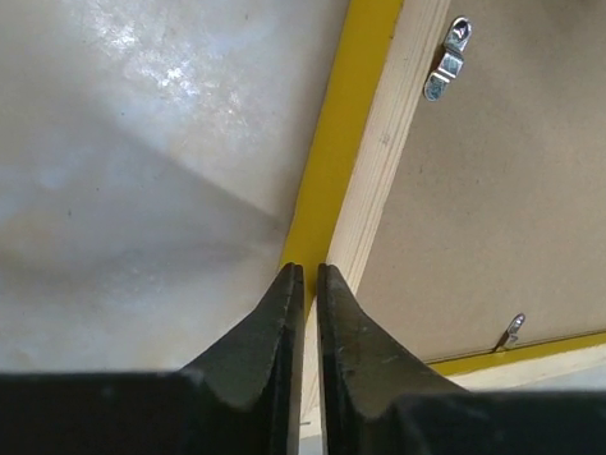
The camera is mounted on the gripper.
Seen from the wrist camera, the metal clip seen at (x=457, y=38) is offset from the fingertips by 4 cm right.
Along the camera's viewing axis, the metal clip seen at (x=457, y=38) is 16 cm out.
